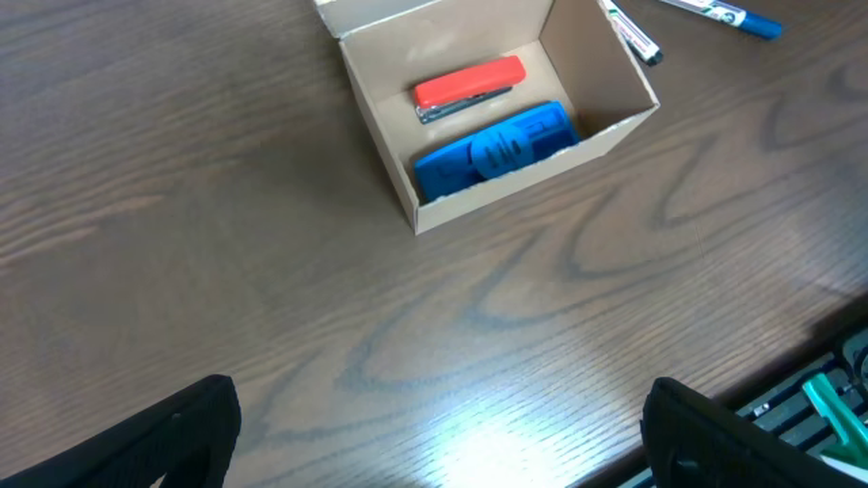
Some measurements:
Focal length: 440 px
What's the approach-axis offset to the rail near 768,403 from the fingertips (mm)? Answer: It's 194 mm.
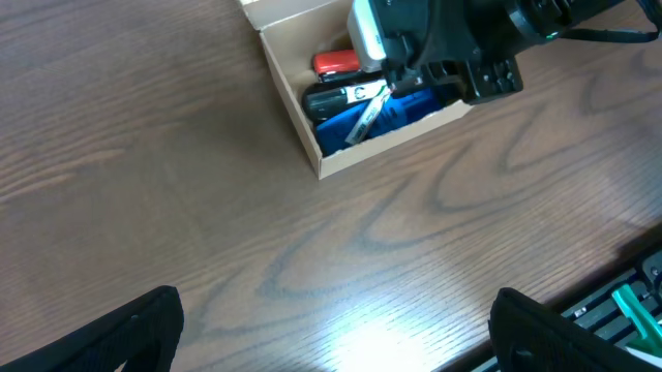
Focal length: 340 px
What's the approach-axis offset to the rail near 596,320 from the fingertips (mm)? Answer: It's 186 mm.
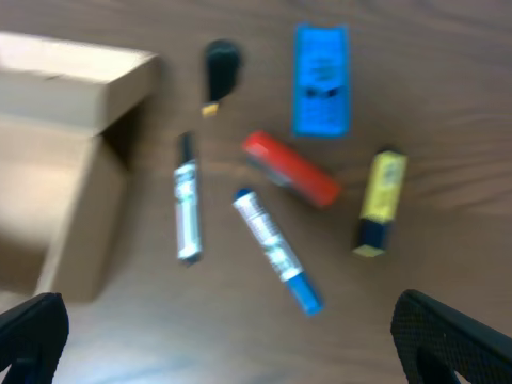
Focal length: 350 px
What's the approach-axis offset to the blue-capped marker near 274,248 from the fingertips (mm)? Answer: It's 213 mm.
